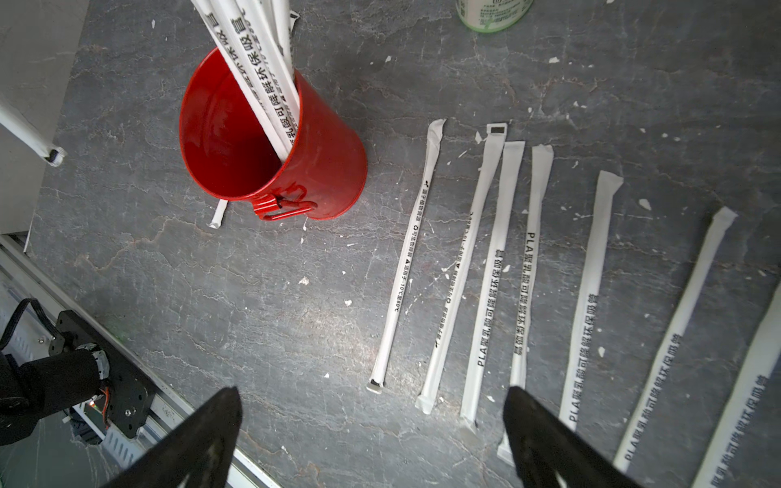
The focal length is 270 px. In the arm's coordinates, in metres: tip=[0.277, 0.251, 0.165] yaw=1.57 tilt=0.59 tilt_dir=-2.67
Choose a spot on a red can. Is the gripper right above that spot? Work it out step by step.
Red can: pixel (234, 165)
Where the gripper would land: (428, 316)
Offset right in the image ≈ -0.139 m
Offset up in the image ≈ 0.113 m
Image right, in the arm's axes = (cos(yaw), sin(yaw)) = (cos(1.57), sin(1.57)) = (0.001, 1.000)
Image up, in the arm's axes = (-sin(yaw), cos(yaw)) = (-1.000, 0.001)
Move = offset right · image right + offset up · image up = -0.139 · (0.001, 1.000) + 0.113 · (-1.000, 0.001) = (-0.113, -0.139) m
Target = tip + move = (0.277, 0.251) + (-0.113, -0.139) = (0.164, 0.112) m
Distance to move = √((-0.113)² + (-0.139)²) = 0.179 m
Lined up (within 0.02 m)? 0.179 ≥ 0.02, so no
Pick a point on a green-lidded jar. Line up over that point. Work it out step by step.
Green-lidded jar: pixel (484, 17)
Where the gripper would land: (428, 316)
Offset right in the image ≈ 0.048 m
Offset up in the image ≈ 0.224 m
Image right, in the arm's axes = (cos(yaw), sin(yaw)) = (cos(1.57), sin(1.57)) = (0.001, 1.000)
Image up, in the arm's axes = (-sin(yaw), cos(yaw)) = (-1.000, 0.001)
Move = offset right · image right + offset up · image up = 0.048 · (0.001, 1.000) + 0.224 · (-1.000, 0.001) = (-0.224, 0.048) m
Target = tip + move = (0.277, 0.251) + (-0.224, 0.048) = (0.053, 0.299) m
Distance to move = √((-0.224)² + 0.048²) = 0.229 m
Already lined up (within 0.02 m)? 0.229 ≥ 0.02, so no
